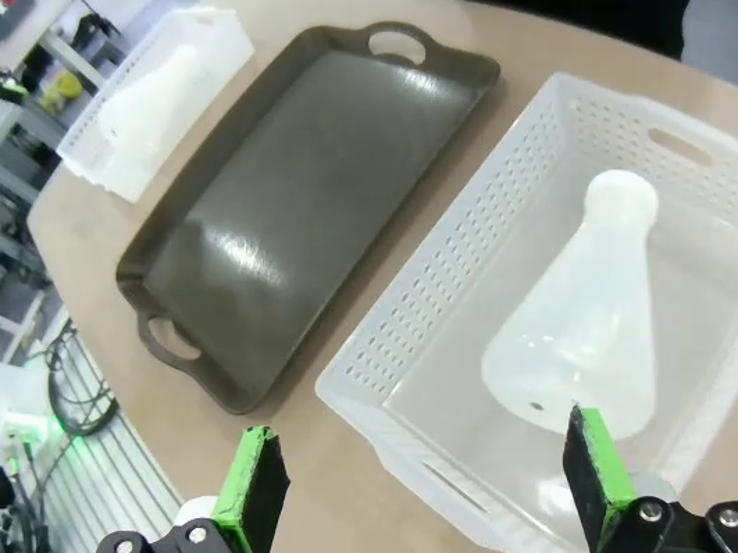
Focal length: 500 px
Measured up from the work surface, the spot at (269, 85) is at 17 mm.
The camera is 345 mm above the work surface.
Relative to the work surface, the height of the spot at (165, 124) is 39 mm.
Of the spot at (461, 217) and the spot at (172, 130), the spot at (172, 130) is lower.
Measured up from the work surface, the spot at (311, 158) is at 0 mm.
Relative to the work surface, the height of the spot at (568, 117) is 39 mm.
